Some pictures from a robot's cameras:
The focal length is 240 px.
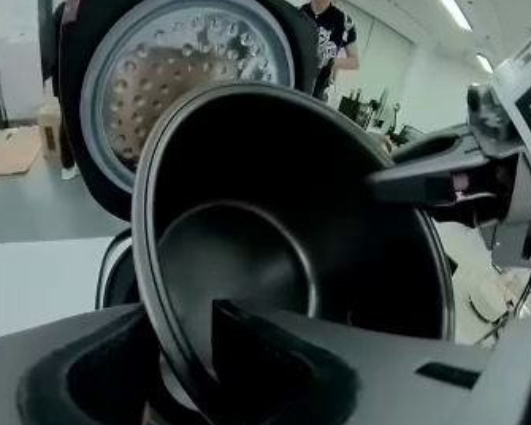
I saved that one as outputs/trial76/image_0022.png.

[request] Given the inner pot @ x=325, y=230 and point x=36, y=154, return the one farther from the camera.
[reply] Looks like point x=36, y=154.
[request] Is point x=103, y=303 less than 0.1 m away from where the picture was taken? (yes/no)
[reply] no
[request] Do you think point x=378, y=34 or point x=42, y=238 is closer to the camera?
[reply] Point x=42, y=238 is closest.
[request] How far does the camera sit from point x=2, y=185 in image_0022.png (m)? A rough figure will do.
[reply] Roughly 1.17 m from the viewpoint.
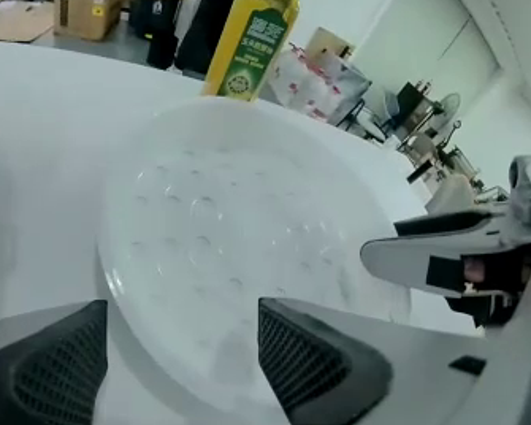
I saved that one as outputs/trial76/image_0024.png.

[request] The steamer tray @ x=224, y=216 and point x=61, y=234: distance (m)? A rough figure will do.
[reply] It comes to 0.11 m.
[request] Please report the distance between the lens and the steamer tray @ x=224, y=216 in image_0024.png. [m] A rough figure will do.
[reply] Its depth is about 0.18 m.
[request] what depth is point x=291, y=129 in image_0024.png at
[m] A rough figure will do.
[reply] It's 0.17 m away.
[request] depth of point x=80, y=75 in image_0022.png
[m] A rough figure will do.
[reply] Approximately 0.12 m.
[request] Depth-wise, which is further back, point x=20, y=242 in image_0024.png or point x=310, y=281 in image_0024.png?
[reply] Point x=310, y=281 in image_0024.png.
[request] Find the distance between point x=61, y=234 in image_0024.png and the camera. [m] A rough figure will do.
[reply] Point x=61, y=234 in image_0024.png sits about 0.11 m away.
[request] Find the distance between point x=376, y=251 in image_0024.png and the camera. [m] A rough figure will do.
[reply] That's 0.18 m.
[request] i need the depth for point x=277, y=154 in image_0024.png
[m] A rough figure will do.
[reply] Depth: 0.17 m.
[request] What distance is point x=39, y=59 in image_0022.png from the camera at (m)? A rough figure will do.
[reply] 1.47 m, roughly.
